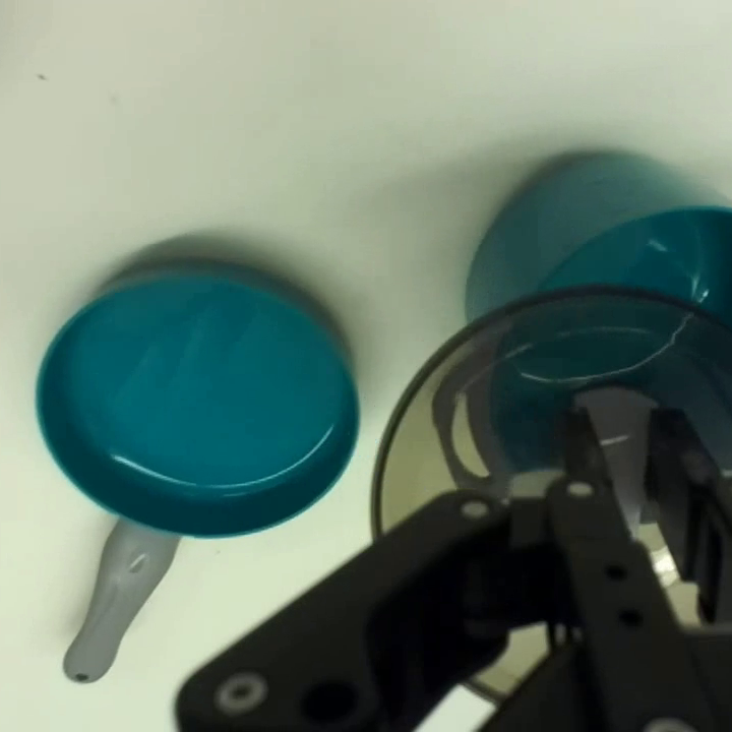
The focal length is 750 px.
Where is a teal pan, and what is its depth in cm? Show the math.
Position in the image: (198, 398)
Edge pixels: (60, 329), (229, 536)
Apparent size = √((229 - 60)² + (536 - 329)²) = 267 px
Actual size ≈ 10.4 cm
Depth = focal length · actual size / apparent size = 750 · 10.4 / 267 = 29.2 cm
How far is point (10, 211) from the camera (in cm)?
25.5
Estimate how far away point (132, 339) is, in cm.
27.7
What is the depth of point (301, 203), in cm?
26.9
